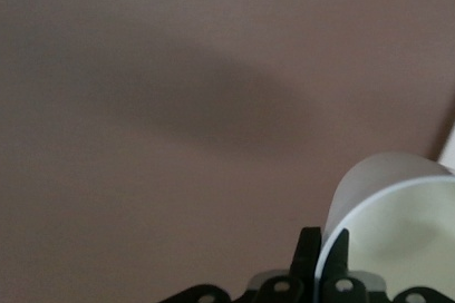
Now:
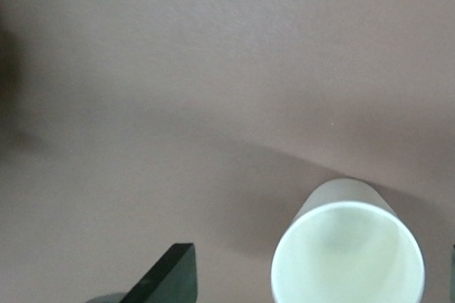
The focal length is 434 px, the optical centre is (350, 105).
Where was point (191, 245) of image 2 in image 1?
on the gripper
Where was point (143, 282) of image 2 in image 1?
on the gripper
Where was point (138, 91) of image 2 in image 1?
out of view
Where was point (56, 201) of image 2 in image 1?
out of view
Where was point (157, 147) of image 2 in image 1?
out of view
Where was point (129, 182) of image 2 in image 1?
out of view
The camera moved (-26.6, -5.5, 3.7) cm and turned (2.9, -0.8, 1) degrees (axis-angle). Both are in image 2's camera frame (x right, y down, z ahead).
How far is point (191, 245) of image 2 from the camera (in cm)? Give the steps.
Match in image 1: it moves with the camera, so can't triangulate
Estimated depth: about 14.8 cm
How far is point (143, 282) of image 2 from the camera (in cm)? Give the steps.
Match in image 1: it moves with the camera, so can't triangulate
Estimated depth: about 12.2 cm
